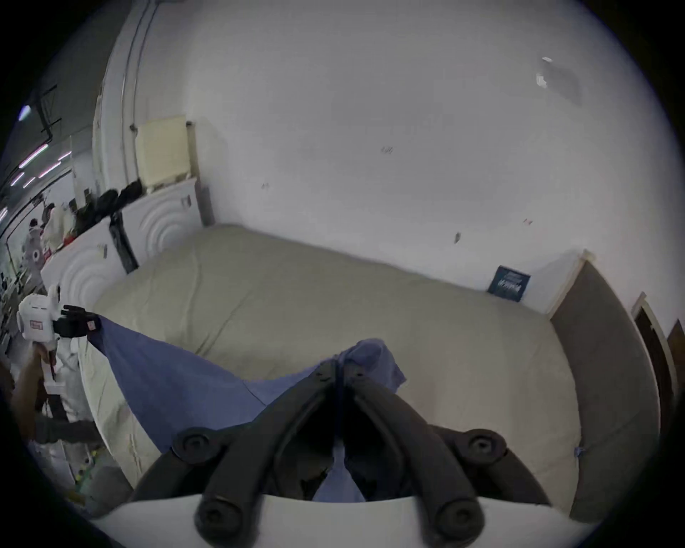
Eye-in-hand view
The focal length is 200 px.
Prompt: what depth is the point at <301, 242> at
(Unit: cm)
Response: about 89.1 cm

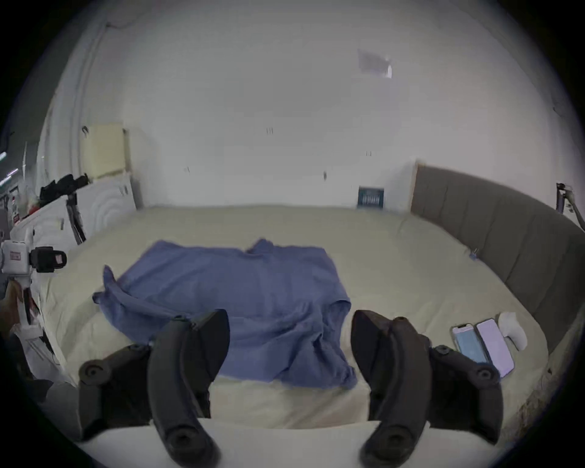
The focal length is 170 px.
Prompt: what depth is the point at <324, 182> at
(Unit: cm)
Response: about 102.3 cm

